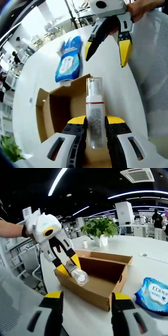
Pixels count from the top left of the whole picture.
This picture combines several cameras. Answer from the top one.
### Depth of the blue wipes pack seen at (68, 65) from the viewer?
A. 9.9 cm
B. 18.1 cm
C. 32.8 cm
C

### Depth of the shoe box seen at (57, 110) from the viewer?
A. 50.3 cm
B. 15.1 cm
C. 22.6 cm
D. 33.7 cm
C

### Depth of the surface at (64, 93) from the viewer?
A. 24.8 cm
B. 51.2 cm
A

